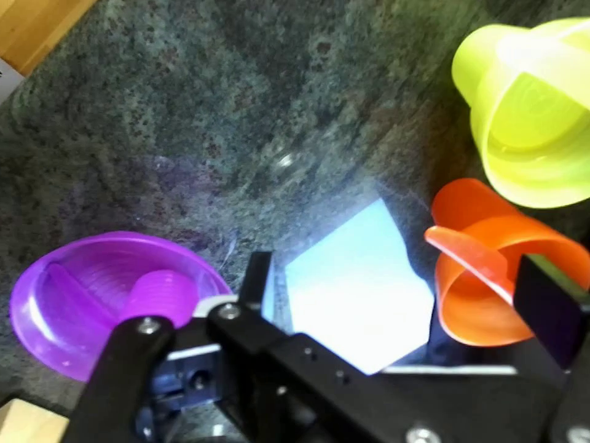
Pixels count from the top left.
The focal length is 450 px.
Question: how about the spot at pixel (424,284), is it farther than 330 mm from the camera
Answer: Yes

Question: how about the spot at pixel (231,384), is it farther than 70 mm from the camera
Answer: Yes

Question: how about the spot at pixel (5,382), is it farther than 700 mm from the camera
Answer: No

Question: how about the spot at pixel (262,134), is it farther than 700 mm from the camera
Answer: No

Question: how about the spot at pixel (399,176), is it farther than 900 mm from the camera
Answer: No

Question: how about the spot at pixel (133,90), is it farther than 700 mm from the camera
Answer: No

